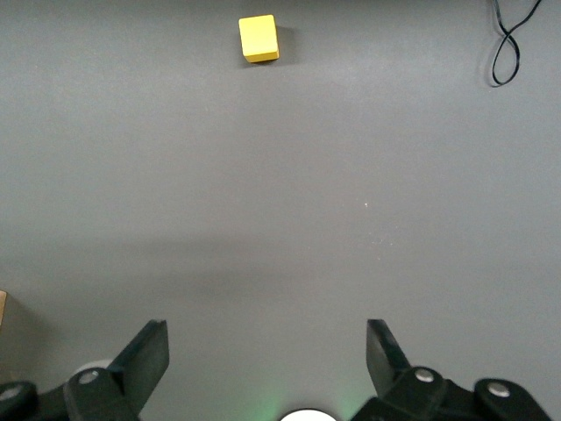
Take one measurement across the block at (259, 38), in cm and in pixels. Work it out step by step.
Actual span ≈ 5.2 cm
Edges: (241, 41), (276, 36)
Span in pixels = sqrt((276 - 241)^2 + (41 - 36)^2) = 35 px
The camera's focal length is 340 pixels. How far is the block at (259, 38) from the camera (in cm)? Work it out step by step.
Depth = focal length * actual span / span in pixels = 340 * 5.2 / 35 = 50.5 cm
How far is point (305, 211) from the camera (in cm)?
58.9
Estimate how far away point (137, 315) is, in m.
0.645
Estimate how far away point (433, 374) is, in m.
0.106
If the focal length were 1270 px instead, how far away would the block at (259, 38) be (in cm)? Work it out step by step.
Depth = focal length * actual span / span in pixels = 1270 * 5.2 / 35 = 188.7 cm
